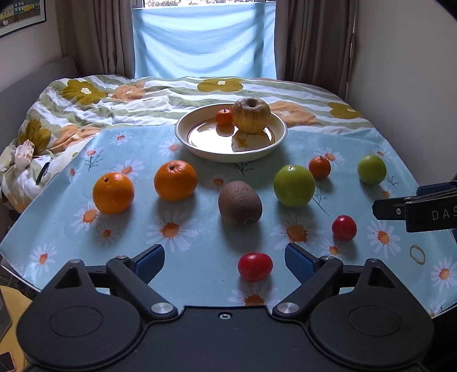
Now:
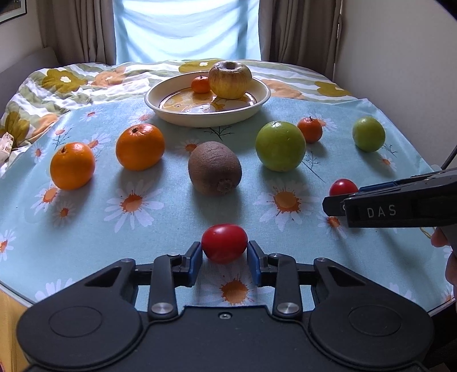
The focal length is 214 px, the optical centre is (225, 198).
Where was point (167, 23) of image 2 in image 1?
[185, 39]
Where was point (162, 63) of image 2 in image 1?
[181, 80]
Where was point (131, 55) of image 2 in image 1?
[150, 69]
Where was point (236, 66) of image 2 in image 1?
[257, 103]
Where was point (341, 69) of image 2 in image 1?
[354, 88]
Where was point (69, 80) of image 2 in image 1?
[89, 92]
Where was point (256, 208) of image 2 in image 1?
[272, 238]
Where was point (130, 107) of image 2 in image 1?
[159, 135]
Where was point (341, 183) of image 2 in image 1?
[342, 219]
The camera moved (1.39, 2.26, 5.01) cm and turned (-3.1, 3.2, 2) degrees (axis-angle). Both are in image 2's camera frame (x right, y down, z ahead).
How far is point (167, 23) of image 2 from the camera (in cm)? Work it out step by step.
In image 1: (185, 39)
Lens distortion: too large to triangulate
Estimated depth ~ 112.8 cm
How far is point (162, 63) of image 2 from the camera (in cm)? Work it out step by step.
In image 1: (181, 80)
Lens distortion: too large to triangulate
Estimated depth ~ 104.3 cm
